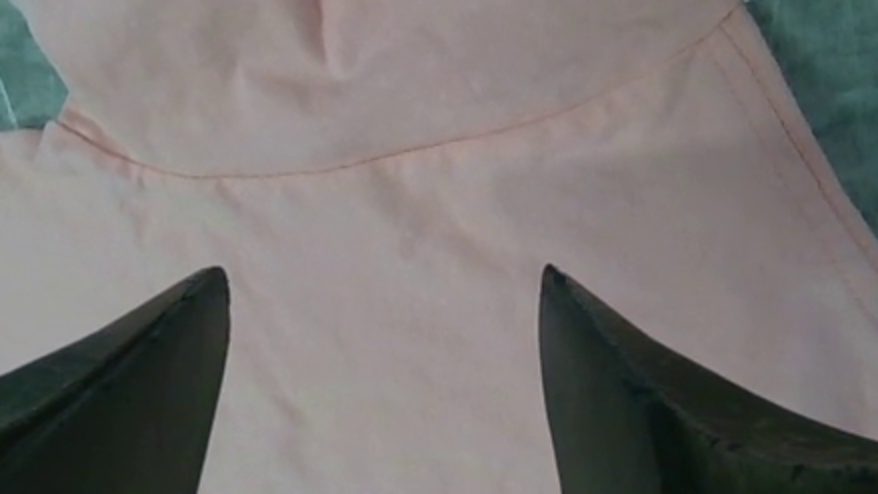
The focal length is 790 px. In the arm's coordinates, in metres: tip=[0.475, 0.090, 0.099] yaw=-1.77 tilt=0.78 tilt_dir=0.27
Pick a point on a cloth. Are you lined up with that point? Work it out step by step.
Cloth: pixel (373, 51)
Going straight down, the gripper lands at: (512, 206)
Error right in the image ≈ -0.042 m
Error up in the image ≈ 0.043 m
Image right, in the arm's axes = (cos(yaw), sin(yaw)) = (cos(-1.77), sin(-1.77)) = (-0.198, -0.980)
Image up, in the arm's axes = (-sin(yaw), cos(yaw)) = (0.980, -0.198)
Move = error right * image right + error up * image up = -0.042 * (-0.198, -0.980) + 0.043 * (0.980, -0.198) = (0.050, 0.033) m
New position = tip + move = (0.475, 0.090) + (0.050, 0.033) = (0.525, 0.123) m
Length of the move = sqrt(0.050^2 + 0.033^2) = 0.060 m
Lined up (within 0.02 m)? 0.060 >= 0.02, so no
